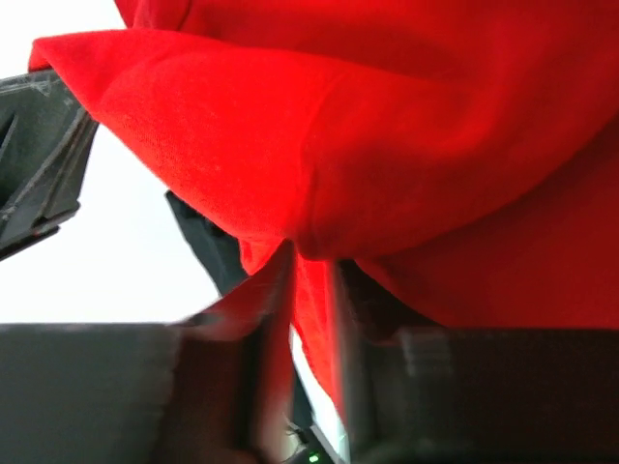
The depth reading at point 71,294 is 53.4 cm.
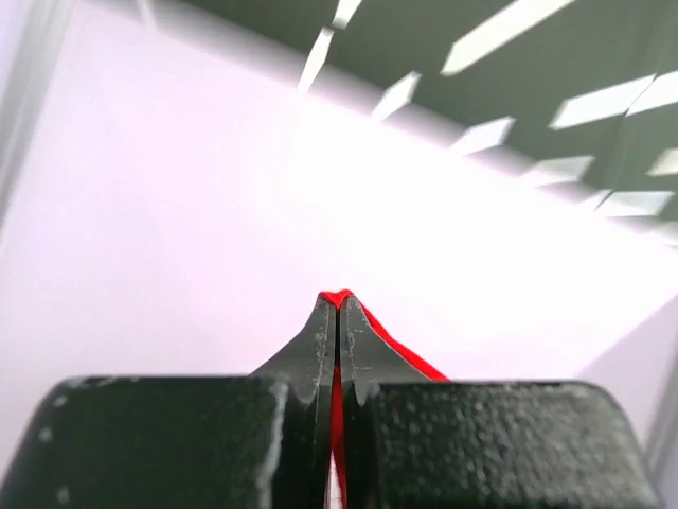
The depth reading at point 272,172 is 55.9 cm.
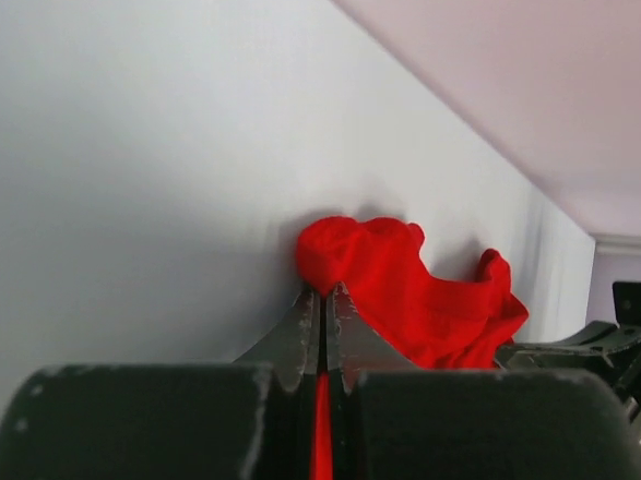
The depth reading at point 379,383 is 3.4 cm.
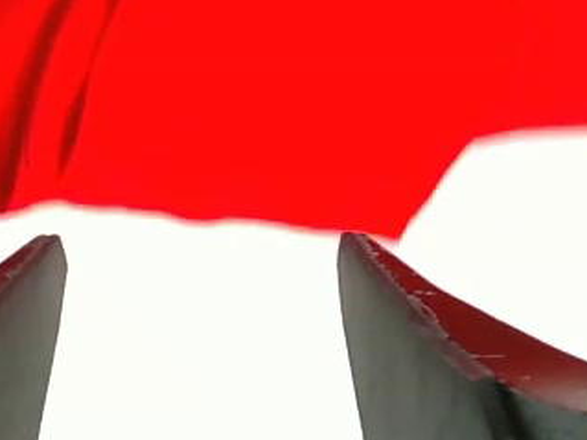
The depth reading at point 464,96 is 31.4 cm.
